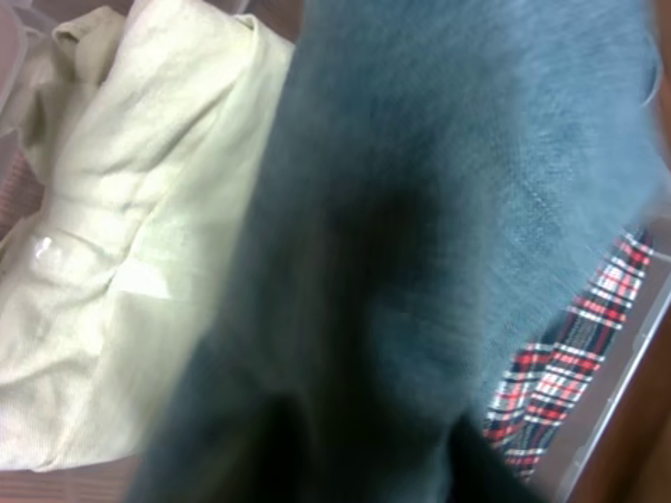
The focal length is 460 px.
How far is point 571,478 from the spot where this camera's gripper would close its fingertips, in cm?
28.6

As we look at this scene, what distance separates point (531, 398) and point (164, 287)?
0.703 feet

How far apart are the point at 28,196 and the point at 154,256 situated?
7.2cm

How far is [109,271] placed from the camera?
17.9 cm

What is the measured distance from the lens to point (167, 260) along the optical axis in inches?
7.26

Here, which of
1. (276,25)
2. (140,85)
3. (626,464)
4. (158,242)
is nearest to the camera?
(140,85)

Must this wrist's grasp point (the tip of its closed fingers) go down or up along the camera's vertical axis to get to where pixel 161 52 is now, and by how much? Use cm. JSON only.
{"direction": "up", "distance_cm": 10.2}

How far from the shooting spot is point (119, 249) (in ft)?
0.589

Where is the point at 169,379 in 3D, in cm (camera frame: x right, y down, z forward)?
(-6.4, 5.0, 18.0)

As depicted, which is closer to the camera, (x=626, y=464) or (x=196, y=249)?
(x=196, y=249)

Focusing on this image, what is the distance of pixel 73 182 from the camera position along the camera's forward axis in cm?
17.0

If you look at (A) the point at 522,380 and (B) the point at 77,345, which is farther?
(A) the point at 522,380

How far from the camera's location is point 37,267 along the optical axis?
17.3cm

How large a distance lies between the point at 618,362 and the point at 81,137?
1.100ft

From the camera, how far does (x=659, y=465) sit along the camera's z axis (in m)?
0.810

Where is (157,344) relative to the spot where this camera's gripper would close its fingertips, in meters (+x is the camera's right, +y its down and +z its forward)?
(-0.075, 0.002, 0.086)

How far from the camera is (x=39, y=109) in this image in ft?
0.570

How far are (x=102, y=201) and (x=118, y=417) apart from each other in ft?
0.258

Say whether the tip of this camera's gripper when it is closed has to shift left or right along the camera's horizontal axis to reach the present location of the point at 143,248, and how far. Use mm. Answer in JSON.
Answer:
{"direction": "left", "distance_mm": 81}

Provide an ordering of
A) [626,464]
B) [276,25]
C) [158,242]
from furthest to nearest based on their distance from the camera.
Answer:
[626,464] → [276,25] → [158,242]

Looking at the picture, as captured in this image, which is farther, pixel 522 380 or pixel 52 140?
pixel 522 380

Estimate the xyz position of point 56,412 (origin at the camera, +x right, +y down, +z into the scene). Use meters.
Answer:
(-0.094, 0.055, 0.160)

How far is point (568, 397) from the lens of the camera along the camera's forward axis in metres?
0.277

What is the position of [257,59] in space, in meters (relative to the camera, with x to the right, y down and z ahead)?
(-0.028, -0.070, 0.169)

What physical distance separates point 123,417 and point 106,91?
0.115 meters

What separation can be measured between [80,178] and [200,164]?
4.2cm

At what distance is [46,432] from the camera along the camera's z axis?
0.518ft
